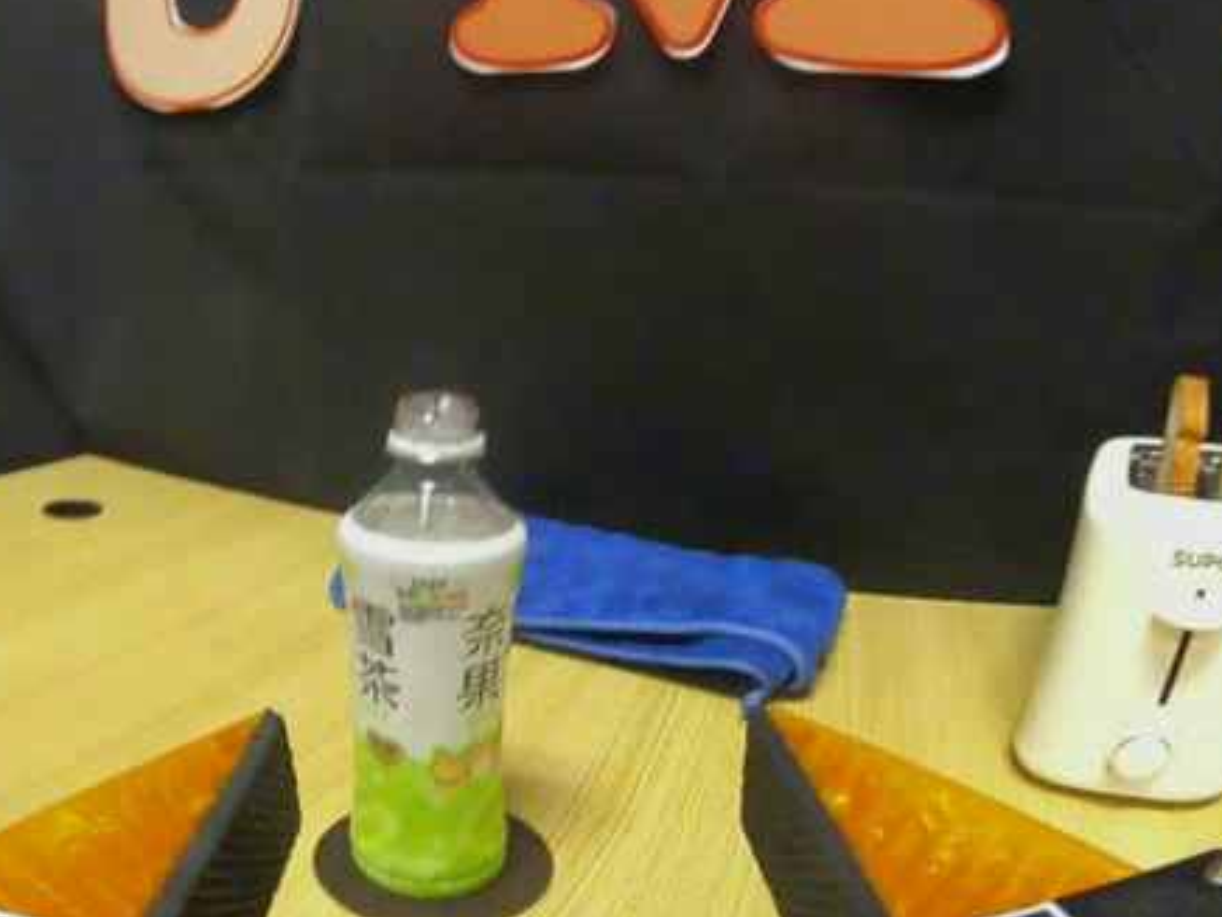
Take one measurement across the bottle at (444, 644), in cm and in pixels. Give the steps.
Real span ~ 4.9 cm
Edges: (351, 644), (511, 644)
Apparent span = 511 - 351 = 160 px
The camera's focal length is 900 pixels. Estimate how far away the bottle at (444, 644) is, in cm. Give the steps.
Depth = focal length * real span / apparent span = 900 * 4.9 / 160 = 27.6 cm
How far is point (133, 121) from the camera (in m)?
0.78
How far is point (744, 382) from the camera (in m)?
0.59
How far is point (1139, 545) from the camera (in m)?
0.30
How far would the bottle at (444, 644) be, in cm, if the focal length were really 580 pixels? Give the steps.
Depth = focal length * real span / apparent span = 580 * 4.9 / 160 = 17.8 cm
